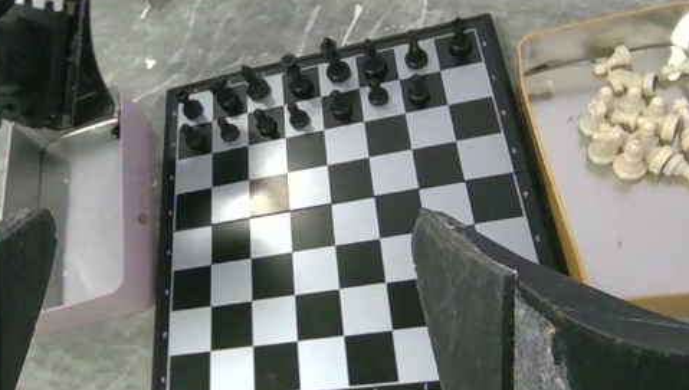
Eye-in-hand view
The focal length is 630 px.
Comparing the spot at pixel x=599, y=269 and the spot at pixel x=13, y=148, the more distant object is the spot at pixel x=13, y=148.
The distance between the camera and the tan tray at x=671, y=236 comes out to 0.42 m.
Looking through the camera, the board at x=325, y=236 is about 0.45 m away.
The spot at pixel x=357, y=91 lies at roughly 0.50 m from the camera.
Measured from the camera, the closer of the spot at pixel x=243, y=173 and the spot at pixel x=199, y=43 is the spot at pixel x=243, y=173.
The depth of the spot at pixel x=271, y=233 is 0.46 m.
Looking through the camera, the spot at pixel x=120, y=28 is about 0.62 m away.
